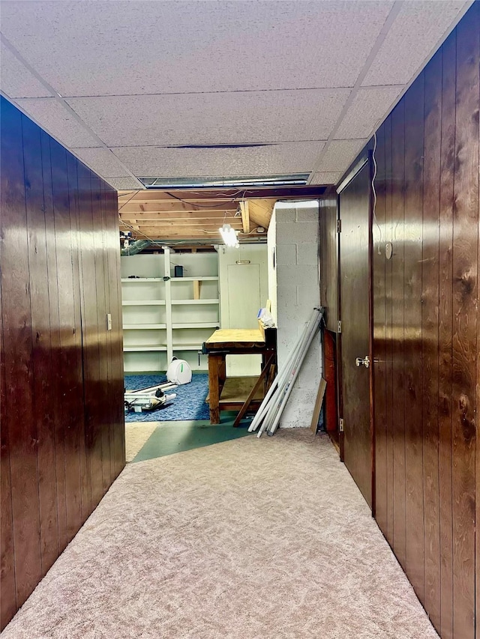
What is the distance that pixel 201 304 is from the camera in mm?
7059

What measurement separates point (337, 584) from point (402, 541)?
0.37 metres

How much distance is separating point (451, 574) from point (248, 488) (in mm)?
1516

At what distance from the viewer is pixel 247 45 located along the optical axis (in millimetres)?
1243

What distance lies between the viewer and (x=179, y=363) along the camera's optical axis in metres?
6.06

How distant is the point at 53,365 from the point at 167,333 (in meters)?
4.90

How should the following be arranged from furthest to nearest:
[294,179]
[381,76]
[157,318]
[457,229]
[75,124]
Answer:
[157,318] → [294,179] → [75,124] → [381,76] → [457,229]

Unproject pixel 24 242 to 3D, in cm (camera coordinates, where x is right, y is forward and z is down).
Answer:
(-97, 164, -35)

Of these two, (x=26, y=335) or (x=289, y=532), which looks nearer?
(x=26, y=335)

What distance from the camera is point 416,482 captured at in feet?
5.12

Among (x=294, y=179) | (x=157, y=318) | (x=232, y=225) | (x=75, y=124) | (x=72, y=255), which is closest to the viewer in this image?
(x=75, y=124)

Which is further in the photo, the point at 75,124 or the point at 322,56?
the point at 75,124

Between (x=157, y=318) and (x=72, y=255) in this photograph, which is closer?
(x=72, y=255)

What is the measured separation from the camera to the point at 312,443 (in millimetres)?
3414

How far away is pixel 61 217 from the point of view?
6.59 feet

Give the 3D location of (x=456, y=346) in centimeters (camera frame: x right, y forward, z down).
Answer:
(72, 122, 9)

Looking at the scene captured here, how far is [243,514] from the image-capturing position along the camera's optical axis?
2.28m

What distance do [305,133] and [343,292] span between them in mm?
1309

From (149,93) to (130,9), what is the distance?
439 mm

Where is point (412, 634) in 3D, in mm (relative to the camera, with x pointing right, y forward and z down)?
(666, 1415, 1222)

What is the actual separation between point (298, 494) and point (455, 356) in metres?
1.70

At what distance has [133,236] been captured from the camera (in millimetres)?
6039

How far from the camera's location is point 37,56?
128cm
